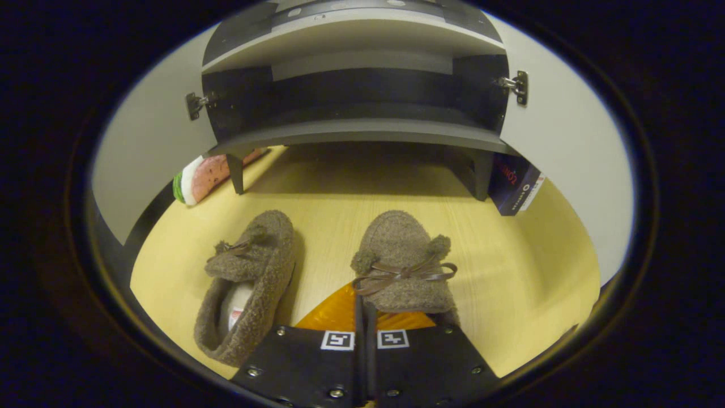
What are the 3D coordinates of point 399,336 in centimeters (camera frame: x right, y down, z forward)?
(1.6, 6.7, 6.4)

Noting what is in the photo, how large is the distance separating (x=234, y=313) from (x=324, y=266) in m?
0.130

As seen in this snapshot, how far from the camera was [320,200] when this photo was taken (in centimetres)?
28.4

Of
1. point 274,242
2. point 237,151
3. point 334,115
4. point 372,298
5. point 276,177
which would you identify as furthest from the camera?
point 276,177

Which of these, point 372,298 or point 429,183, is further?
point 429,183

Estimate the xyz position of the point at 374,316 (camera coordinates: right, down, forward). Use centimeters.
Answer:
(0.6, 7.1, 8.8)

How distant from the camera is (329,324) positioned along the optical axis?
0.081 metres

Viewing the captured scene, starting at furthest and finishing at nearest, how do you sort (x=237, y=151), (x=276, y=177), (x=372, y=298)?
(x=276, y=177) → (x=237, y=151) → (x=372, y=298)

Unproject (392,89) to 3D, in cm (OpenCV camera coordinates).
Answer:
(6.8, -33.6, 35.7)

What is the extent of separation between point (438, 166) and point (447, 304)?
0.321m

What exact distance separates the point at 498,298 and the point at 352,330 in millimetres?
188

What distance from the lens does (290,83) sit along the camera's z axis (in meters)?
0.343

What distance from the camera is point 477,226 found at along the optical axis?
0.761 ft

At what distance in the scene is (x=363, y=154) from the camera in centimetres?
39.2

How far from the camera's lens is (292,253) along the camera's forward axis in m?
0.180

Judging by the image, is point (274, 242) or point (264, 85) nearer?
point (274, 242)

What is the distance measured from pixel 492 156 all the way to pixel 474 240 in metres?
0.145

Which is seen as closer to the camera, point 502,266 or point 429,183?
point 502,266

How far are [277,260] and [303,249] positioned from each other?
0.063 m

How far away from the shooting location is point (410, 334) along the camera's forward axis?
0.214 feet

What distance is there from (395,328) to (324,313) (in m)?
0.043

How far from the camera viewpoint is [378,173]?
1.092 ft

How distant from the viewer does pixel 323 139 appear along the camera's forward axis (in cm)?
19.9
